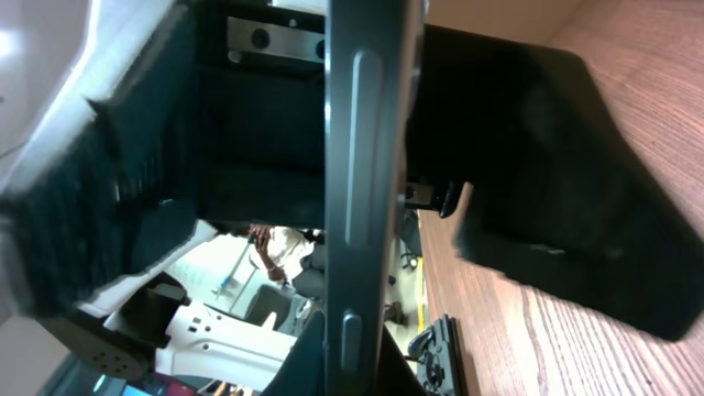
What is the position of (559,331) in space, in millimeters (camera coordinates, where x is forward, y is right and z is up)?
(370, 220, -141)

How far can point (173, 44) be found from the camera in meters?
0.078

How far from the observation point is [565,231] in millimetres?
71

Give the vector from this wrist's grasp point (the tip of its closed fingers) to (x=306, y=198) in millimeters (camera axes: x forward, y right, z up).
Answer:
(23, -14, 34)

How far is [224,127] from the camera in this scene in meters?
0.109

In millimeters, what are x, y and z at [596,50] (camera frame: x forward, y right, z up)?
(524, 368, 218)

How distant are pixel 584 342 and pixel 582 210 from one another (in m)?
0.357

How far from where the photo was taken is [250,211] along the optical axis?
11.8 centimetres

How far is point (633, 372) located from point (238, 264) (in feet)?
10.898

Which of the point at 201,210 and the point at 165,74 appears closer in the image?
the point at 165,74

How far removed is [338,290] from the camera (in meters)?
0.060

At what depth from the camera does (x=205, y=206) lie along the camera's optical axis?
115 millimetres

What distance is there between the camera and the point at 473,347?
46.9 cm

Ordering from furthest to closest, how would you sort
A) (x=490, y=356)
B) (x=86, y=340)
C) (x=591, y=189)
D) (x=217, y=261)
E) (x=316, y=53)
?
(x=217, y=261) → (x=490, y=356) → (x=86, y=340) → (x=316, y=53) → (x=591, y=189)

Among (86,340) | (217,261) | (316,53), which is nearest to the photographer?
(316,53)

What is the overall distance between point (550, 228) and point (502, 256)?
0.055 feet

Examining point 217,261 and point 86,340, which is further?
point 217,261

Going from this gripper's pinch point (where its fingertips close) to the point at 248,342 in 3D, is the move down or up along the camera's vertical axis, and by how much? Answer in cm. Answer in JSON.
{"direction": "down", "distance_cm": 11.1}

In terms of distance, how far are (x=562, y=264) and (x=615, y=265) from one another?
1.2 centimetres

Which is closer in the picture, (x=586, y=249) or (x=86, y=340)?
(x=586, y=249)

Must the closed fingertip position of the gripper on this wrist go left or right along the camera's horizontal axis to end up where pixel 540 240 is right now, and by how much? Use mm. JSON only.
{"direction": "right", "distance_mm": 42}

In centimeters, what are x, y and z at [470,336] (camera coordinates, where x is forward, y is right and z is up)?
(48.5, 16.6, -19.0)

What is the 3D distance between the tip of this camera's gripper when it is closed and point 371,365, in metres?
0.030

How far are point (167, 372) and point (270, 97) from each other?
34.8 cm

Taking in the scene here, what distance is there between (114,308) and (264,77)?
1.054ft

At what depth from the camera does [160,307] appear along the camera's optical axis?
1.138 ft

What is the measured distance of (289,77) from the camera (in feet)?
0.362
